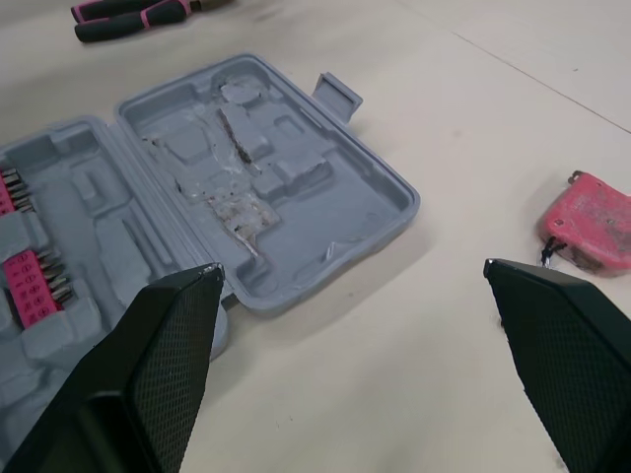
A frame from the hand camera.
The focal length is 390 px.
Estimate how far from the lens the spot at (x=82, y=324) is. Close to 18.9 centimetres.
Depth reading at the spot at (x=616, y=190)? Close to 24.3 centimetres.
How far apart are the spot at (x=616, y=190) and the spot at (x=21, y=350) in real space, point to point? Looks like 35.0 centimetres.
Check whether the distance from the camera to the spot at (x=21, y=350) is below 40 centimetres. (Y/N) Y.
